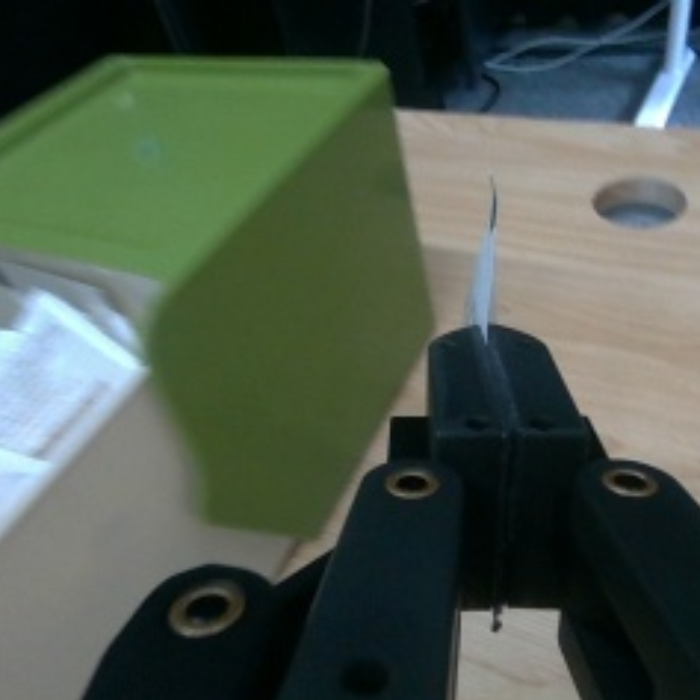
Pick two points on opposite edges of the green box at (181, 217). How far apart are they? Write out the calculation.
Real size ~ 18.3 cm
Edge pixels: (22, 110), (410, 370)
Apparent size = sqrt((410 - 22)**2 + (370 - 110)**2) = 467 px
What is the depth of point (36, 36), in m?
0.98
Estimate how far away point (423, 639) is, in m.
0.05
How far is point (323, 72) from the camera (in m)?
0.23
